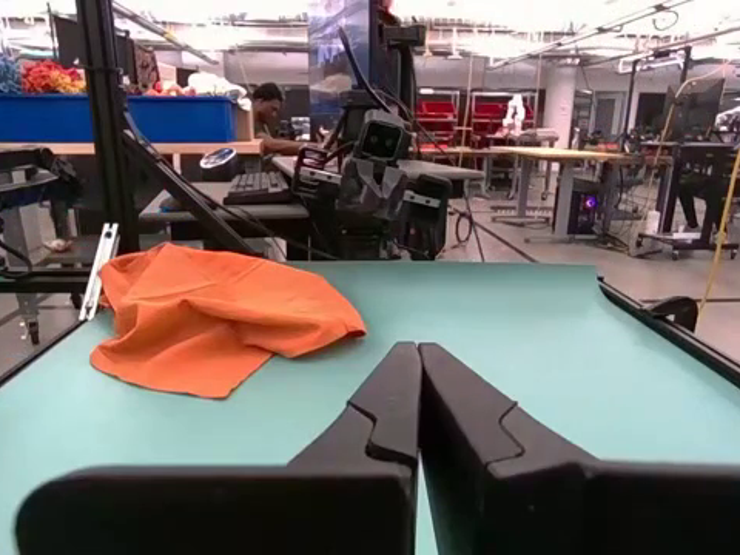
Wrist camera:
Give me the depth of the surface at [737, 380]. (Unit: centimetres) about 50 centimeters
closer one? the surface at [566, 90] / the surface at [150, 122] the surface at [150, 122]
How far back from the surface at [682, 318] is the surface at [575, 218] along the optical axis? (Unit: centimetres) about 355 centimeters
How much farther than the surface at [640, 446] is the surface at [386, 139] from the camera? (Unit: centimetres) about 18 centimeters
